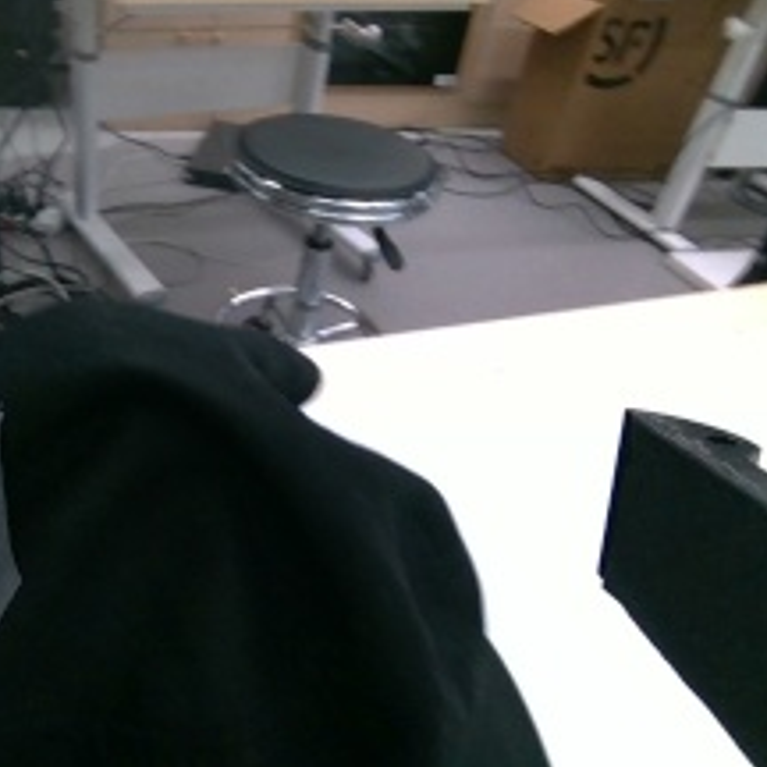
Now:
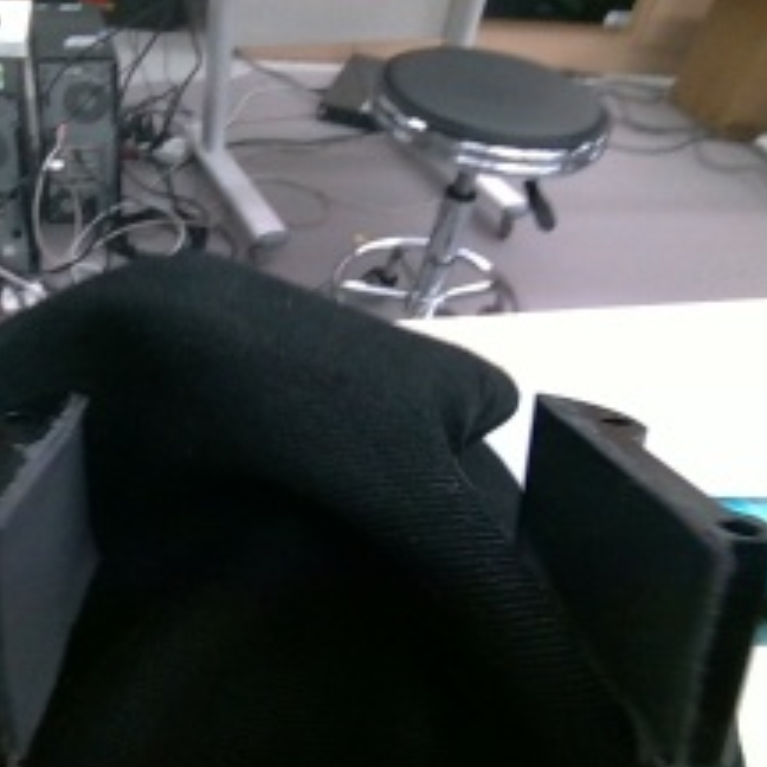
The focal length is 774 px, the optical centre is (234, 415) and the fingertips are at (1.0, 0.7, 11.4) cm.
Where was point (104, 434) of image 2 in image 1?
[20, 450]
